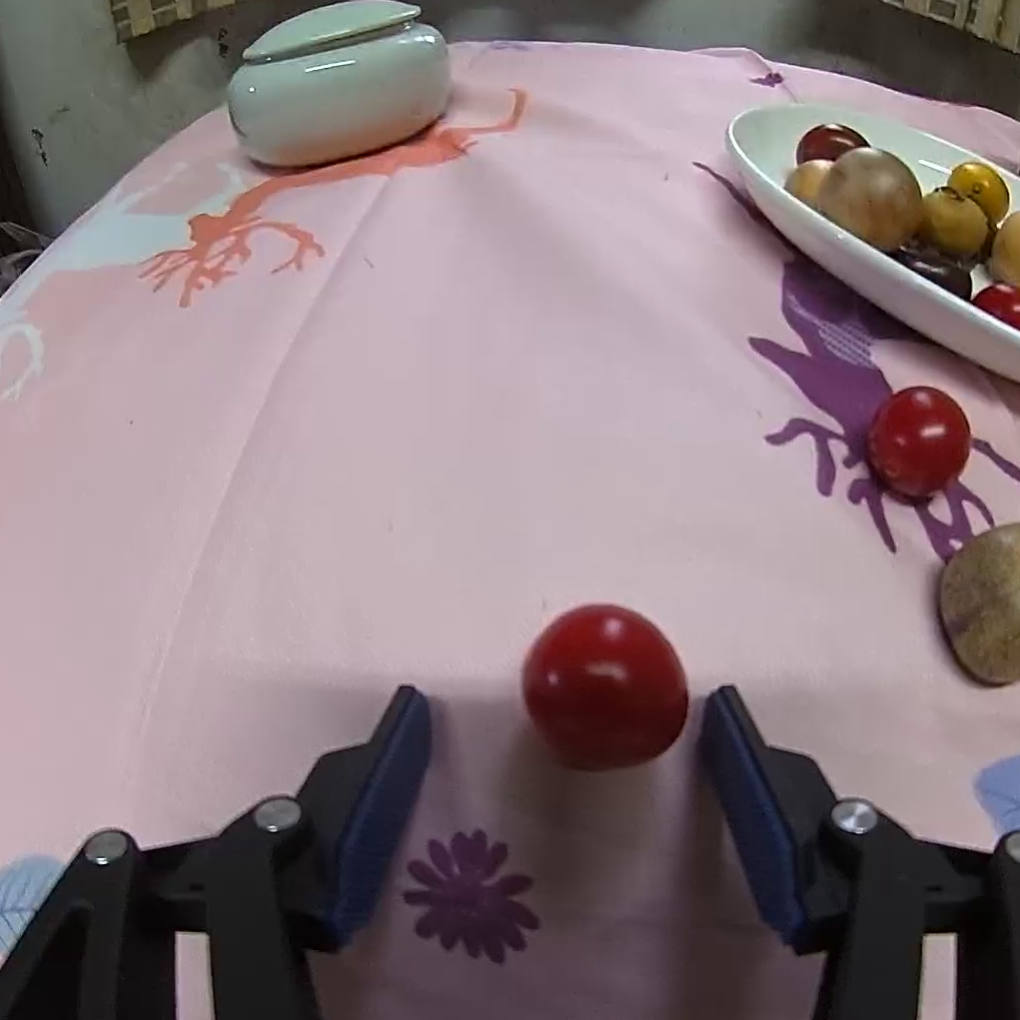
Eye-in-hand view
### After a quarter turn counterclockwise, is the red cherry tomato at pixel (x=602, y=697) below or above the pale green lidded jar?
Above.

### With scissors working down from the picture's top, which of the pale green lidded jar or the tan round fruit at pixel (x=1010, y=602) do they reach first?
The pale green lidded jar.

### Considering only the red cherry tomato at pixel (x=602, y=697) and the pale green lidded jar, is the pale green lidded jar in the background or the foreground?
The background.

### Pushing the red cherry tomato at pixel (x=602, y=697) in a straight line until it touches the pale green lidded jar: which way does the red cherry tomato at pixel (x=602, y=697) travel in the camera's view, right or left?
Left.

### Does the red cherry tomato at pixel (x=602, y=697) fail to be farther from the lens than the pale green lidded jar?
Yes.

